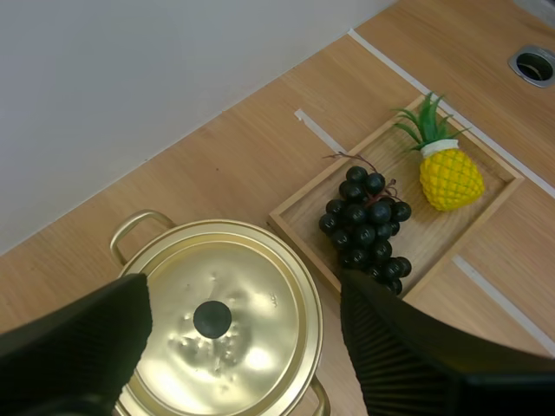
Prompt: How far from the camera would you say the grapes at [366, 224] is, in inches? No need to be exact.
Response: Roughly 13in from the viewpoint.

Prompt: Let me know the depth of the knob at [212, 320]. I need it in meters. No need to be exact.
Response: It's about 0.24m away.

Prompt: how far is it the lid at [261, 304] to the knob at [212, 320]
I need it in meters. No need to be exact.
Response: About 0.05m.

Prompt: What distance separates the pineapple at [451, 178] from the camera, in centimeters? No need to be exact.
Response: Depth: 35cm.

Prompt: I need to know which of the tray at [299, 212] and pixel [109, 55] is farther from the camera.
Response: The tray at [299, 212] is further away.

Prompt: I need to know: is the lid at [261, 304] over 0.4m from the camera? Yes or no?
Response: no

